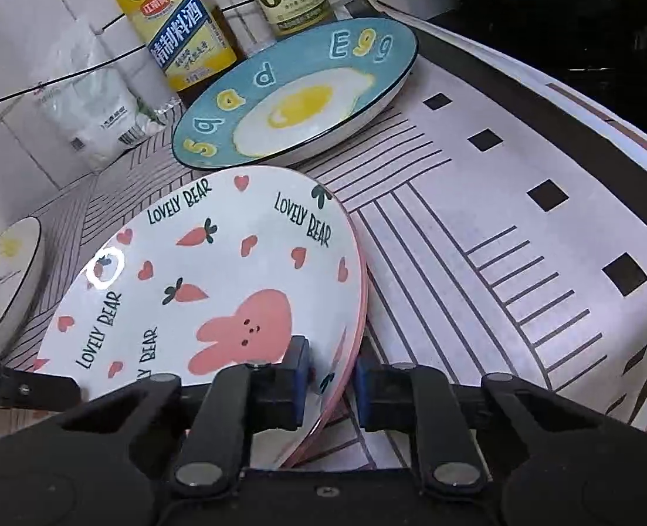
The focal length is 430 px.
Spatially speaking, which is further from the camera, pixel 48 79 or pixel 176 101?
pixel 176 101

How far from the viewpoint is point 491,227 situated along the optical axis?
16.8 centimetres

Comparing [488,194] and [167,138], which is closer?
[488,194]

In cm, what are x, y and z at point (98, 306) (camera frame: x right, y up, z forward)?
(-12.7, -2.6, 22.0)

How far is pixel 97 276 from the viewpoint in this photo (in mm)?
227

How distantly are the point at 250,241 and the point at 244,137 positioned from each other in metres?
0.114

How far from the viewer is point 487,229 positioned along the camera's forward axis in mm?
169

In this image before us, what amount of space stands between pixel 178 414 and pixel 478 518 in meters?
0.062

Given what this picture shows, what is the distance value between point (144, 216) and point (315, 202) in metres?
0.115

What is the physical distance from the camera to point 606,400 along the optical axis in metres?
0.143

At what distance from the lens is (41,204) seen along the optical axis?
43.8 cm

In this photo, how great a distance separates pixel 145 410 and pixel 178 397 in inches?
0.45

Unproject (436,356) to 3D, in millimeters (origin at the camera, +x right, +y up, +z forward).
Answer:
(40, -33, 147)

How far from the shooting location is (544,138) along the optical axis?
0.603 feet

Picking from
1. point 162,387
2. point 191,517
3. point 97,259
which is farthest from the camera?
point 97,259

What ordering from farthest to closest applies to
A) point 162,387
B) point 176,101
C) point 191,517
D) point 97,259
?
1. point 176,101
2. point 97,259
3. point 162,387
4. point 191,517

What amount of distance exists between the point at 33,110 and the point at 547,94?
474mm

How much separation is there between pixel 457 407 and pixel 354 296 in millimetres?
64

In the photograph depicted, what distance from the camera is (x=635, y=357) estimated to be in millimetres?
133

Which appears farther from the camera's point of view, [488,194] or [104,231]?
[104,231]

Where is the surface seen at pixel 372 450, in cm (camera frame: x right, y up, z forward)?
(1.6, -6.1, 13.1)

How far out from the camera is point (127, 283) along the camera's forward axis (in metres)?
0.227

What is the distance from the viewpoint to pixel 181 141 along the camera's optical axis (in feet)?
0.934
